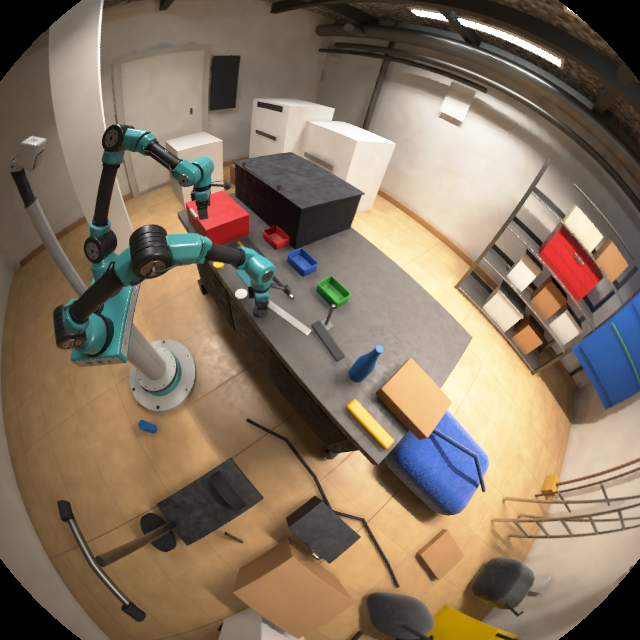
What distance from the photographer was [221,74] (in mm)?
1860

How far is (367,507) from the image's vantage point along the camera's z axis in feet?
3.972

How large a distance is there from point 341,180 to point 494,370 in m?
2.291

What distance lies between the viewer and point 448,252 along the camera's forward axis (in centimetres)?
298.2

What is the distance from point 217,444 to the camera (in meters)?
1.279

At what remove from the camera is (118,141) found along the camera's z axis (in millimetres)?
452

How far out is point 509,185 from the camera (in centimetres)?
197.1

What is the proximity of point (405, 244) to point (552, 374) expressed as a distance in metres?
2.843

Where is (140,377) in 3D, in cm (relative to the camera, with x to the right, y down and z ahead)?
(-118.5, 37.9, 124.9)

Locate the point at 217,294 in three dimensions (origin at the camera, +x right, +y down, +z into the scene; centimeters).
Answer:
(-64.7, -16.1, 141.9)

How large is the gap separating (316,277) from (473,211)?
2.829 m

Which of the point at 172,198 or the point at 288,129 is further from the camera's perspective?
the point at 172,198

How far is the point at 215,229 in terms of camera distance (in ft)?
3.352

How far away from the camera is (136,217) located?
2264 millimetres

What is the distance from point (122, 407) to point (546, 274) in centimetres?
457.7

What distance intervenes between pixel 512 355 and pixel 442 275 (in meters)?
1.318

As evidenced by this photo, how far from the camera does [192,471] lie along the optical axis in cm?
114.1

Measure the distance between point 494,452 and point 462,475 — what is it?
79.9 cm

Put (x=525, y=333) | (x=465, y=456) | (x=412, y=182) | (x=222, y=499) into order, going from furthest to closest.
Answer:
(x=412, y=182)
(x=525, y=333)
(x=465, y=456)
(x=222, y=499)

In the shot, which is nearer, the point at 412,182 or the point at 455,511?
the point at 455,511

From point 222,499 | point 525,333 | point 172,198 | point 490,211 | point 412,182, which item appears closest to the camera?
point 222,499

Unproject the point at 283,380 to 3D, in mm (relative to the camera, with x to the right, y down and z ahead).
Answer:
(-182, 302, 1166)

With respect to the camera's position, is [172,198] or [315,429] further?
[172,198]
